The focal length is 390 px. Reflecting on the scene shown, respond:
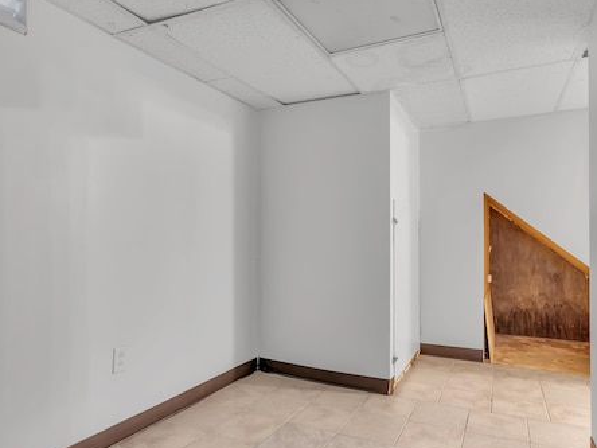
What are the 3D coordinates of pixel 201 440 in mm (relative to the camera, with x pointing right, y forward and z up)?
(-578, 2326, -1291)

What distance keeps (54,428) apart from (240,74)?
7.88 feet

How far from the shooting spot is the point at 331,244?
330 cm

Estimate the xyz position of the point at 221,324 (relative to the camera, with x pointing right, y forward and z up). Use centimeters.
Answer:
(-62, 315, -81)

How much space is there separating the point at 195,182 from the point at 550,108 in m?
3.14

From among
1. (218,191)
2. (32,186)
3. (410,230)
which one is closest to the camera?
(32,186)

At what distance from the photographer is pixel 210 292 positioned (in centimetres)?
305

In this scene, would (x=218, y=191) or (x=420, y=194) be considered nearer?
(x=218, y=191)

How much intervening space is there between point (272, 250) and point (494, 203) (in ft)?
7.46

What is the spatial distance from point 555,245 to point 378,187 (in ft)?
6.29

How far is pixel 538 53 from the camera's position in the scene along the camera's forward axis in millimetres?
2452

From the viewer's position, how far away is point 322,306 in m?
3.31

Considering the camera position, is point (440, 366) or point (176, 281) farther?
point (440, 366)

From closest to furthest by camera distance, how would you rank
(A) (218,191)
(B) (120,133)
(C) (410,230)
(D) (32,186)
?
1. (D) (32,186)
2. (B) (120,133)
3. (A) (218,191)
4. (C) (410,230)

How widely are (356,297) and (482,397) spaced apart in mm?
1195

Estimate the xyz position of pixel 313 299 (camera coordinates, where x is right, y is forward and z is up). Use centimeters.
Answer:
(14, 335, -65)

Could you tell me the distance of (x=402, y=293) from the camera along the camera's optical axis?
3427mm

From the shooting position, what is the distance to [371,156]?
3163mm

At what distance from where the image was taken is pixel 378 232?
312 centimetres

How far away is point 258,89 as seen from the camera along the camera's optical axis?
315 cm

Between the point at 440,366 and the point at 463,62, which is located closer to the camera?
the point at 463,62

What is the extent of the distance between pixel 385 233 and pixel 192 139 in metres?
1.62

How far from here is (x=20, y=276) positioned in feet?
6.22
